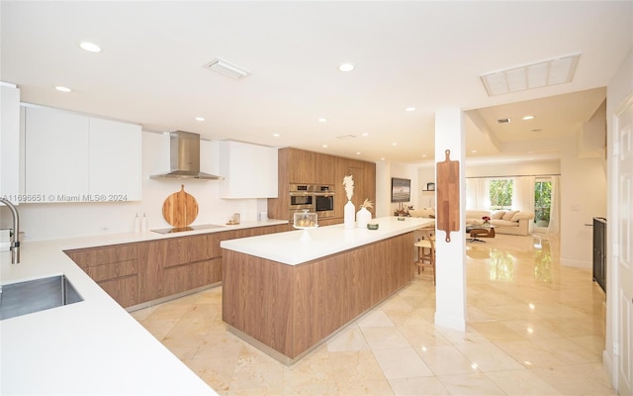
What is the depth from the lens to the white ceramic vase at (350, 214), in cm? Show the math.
Edge pixels: (349, 200), (349, 229)
Physical size parallel to the image plane ~ 38.1 cm
Size in the image = 229 - 200 = 29 px
Focal length ~ 280 px
Depth = focal length * physical size / size in the image = 280 * 38.1 / 29 = 367.9 cm
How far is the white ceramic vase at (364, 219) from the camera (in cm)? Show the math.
Edge pixels: (363, 207), (363, 228)
Physical size parallel to the image plane ~ 28.9 cm
Size in the image = 228 - 207 = 21 px
Depth = focal length * physical size / size in the image = 280 * 28.9 / 21 = 385.3 cm
